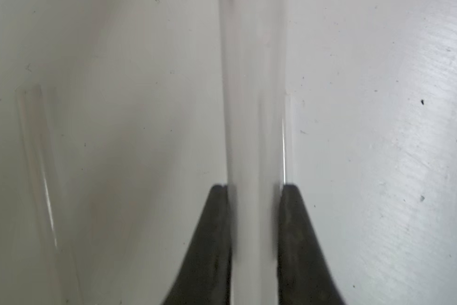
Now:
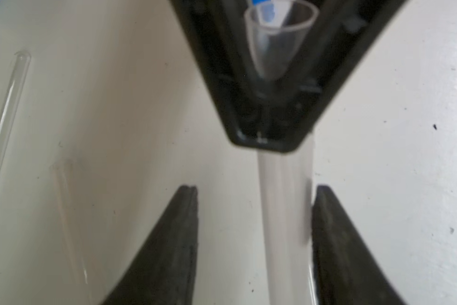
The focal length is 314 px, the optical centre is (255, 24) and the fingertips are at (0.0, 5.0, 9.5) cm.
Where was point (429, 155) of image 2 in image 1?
[413, 128]
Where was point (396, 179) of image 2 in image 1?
[378, 146]
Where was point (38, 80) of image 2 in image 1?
out of view
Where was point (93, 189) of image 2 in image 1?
[63, 120]
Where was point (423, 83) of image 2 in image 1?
[418, 60]
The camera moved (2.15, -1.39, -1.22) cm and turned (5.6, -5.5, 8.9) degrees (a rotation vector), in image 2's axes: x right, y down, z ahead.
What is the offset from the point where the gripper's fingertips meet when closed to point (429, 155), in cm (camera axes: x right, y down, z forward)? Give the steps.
In image 1: (413, 128)
Lens distortion: small
Without the rotation = (413, 128) rotated by (-5.6, 5.5, -8.9) degrees = (478, 139)
Shift in x = 478 - 429 = 49 px
Pixels from centre = 478 - 255 = 223 px
Depth = (focal length · move right - pixels from centre · move ahead) / shift = (314 · 2.15 - 223 · (-1.22)) / 49 = (675.1 - (-272.06)) / 49 = 947.16 / 49 = 19.3 cm
Right of the camera ≈ 10.8 cm
Down from the camera ≈ 7.5 cm
Offset = (right, down, depth) - fingertips = (10.8, 7.5, 19.3) - (0.0, 5.0, 9.5) = (10.8, 2.5, 9.8) cm
Would the fingertips close on that exact spot? no
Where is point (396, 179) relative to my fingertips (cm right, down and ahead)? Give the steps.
In image 1: (378, 146)
Lens distortion: small
Without the rotation = (378, 146) rotated by (-5.6, 5.5, -8.9) degrees = (442, 164)
Shift in x = 442 - 396 = 46 px
Pixels from centre = 442 - 255 = 187 px
Depth = (focal length · move right - pixels from centre · move ahead) / shift = (314 · 2.15 - 187 · (-1.22)) / 46 = (675.1 - (-228.14)) / 46 = 903.24 / 46 = 19.6 cm
Right of the camera ≈ 8.8 cm
Down from the camera ≈ 9.0 cm
Offset = (right, down, depth) - fingertips = (8.8, 9.0, 19.6) - (0.0, 5.0, 9.5) = (8.8, 4.0, 10.1) cm
Would the fingertips close on that exact spot? no
